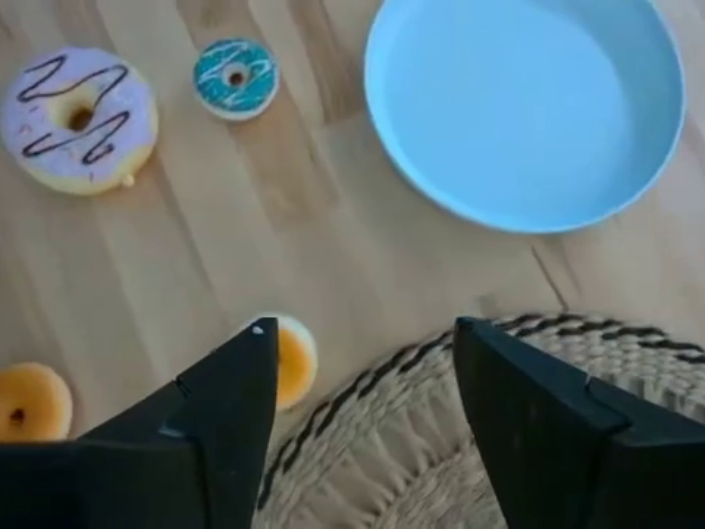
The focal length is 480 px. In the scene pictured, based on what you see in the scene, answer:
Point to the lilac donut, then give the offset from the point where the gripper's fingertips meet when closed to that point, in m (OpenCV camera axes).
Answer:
(78, 100), offset (-0.154, -0.107, 0.140)

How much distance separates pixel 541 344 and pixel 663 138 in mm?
137

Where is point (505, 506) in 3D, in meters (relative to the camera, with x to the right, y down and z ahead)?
(0.027, 0.043, 0.085)

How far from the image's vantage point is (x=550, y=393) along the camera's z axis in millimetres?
71

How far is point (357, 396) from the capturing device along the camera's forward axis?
0.251 metres

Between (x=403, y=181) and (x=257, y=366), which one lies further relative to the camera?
(x=403, y=181)

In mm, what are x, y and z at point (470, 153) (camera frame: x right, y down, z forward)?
(68, -64, 278)

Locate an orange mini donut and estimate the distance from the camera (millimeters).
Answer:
(291, 360), 240 millimeters

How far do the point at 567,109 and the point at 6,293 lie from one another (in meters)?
0.337

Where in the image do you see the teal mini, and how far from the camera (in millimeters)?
(234, 77), 260 millimeters

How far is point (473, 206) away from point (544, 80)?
0.304ft

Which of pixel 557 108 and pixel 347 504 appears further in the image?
pixel 557 108

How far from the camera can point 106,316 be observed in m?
0.253

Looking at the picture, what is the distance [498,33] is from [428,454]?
0.247m

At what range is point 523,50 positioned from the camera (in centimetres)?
29.0

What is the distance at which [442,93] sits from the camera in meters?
0.282

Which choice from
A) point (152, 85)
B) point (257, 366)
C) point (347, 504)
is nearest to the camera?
point (257, 366)

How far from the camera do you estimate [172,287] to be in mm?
258

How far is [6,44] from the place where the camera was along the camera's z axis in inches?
10.78

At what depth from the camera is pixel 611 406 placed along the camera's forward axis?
6.7cm
